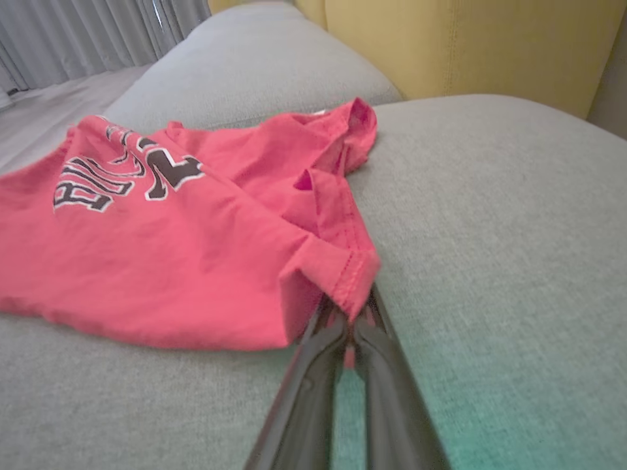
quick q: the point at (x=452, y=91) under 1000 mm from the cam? yes
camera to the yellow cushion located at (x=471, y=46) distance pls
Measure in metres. 0.459 m
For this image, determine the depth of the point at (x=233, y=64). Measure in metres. 0.679 m
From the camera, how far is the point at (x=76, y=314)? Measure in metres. 0.158 m
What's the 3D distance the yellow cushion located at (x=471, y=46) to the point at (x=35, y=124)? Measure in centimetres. 256.1 cm
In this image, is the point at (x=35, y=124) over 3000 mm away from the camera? no
